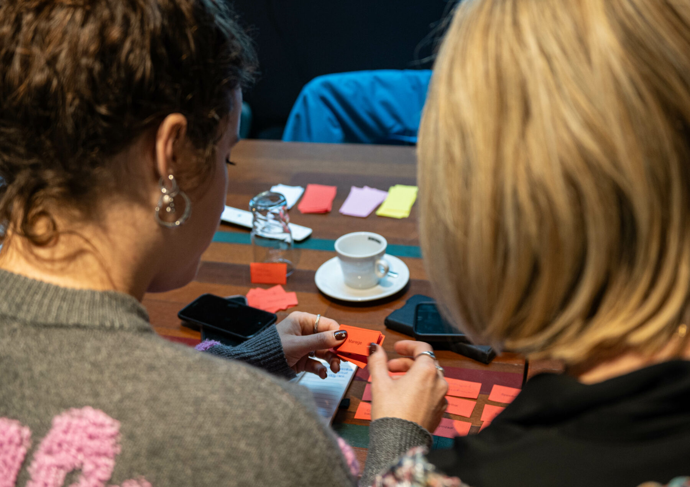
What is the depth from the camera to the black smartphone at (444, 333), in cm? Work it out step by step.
Opposite edges: (413, 322), (495, 352)
Real span parallel to the image plane ≈ 17.7 cm
Apparent span = √((495 − 413)² + (352 − 322)²) = 87 px
Focal length ≈ 570 px
Depth = focal length × real span ÷ apparent span = 570 × 17.7 ÷ 87 = 116.0 cm
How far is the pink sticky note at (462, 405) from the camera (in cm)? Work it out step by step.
Opposite edges: (445, 396), (475, 403)
Real span parallel to the image plane ≈ 5.6 cm
Apparent span = √((475 − 445)² + (403 − 396)²) = 31 px
Depth = focal length × real span ÷ apparent span = 570 × 5.6 ÷ 31 = 103.0 cm
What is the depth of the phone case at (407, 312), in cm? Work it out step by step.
Opposite edges: (420, 294), (396, 331)
Real span parallel to the image plane ≈ 9.5 cm
Apparent span = √((420 − 396)² + (331 − 294)²) = 44 px
Depth = focal length × real span ÷ apparent span = 570 × 9.5 ÷ 44 = 123.1 cm
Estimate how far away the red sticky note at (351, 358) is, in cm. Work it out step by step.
Opposite edges: (335, 352), (367, 363)
Real span parallel to the image plane ≈ 6.4 cm
Apparent span = √((367 − 335)² + (363 − 352)²) = 34 px
Depth = focal length × real span ÷ apparent span = 570 × 6.4 ÷ 34 = 107.3 cm
